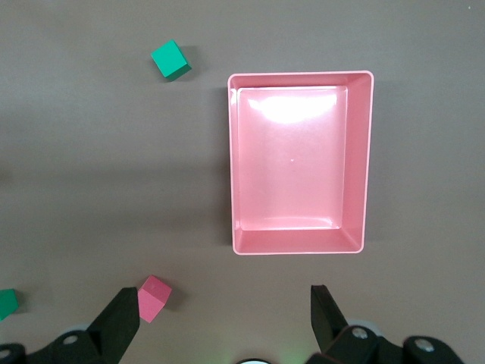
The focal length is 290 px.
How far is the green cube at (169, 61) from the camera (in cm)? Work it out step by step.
Actual size ≈ 4.8 cm
Opposite edges: (159, 68), (182, 54)
Size in the image = √((182 - 159)² + (68 - 54)²) = 27 px
Distance from the camera = focal length × actual size / size in the image = 290 × 4.8 / 27 = 51.6 cm
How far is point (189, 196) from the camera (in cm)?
62.9
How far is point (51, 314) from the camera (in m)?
0.70
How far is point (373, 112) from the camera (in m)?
0.59
